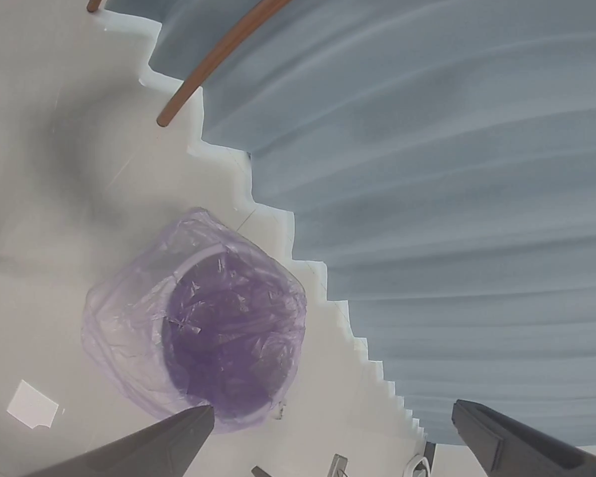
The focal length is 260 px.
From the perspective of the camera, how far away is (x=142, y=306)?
0.279 meters

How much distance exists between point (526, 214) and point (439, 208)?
0.581 ft

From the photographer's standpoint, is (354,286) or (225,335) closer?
(225,335)

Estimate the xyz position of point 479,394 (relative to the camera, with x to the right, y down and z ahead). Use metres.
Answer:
(0.819, 0.685, 0.858)

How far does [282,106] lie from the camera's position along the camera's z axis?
0.493 metres

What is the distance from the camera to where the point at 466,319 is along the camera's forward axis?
2.183ft

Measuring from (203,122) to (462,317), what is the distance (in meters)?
0.882

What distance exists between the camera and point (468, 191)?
459 millimetres

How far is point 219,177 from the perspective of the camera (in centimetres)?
63.0

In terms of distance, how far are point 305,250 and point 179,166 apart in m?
0.401

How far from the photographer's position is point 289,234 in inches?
31.56

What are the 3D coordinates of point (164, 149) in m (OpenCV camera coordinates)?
(-0.287, -0.195, 0.525)

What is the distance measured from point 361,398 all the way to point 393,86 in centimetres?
112.5

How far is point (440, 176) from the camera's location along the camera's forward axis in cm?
48.6

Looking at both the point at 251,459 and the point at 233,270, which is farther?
the point at 251,459

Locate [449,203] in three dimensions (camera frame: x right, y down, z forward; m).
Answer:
(0.312, -0.082, 0.486)

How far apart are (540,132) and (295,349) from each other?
560mm

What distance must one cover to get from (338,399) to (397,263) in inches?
22.68

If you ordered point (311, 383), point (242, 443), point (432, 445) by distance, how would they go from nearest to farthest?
point (242, 443)
point (311, 383)
point (432, 445)

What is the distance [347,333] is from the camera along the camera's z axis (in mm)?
979

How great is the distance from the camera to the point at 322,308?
0.874 meters

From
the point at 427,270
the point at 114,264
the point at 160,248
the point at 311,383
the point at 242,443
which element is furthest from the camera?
the point at 311,383

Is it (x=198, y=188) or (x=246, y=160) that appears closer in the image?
(x=198, y=188)
